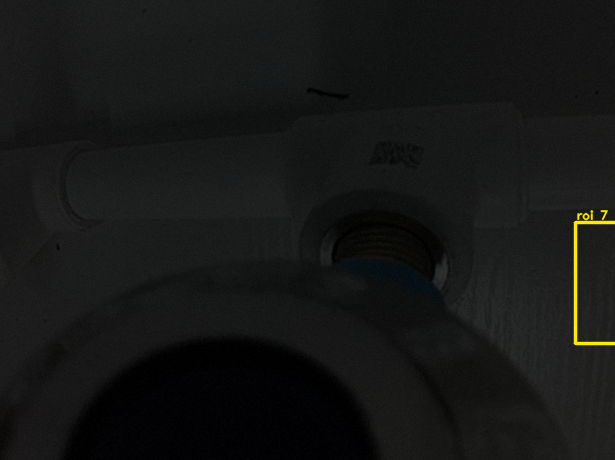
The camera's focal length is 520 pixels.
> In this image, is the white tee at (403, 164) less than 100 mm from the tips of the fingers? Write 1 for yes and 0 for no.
1
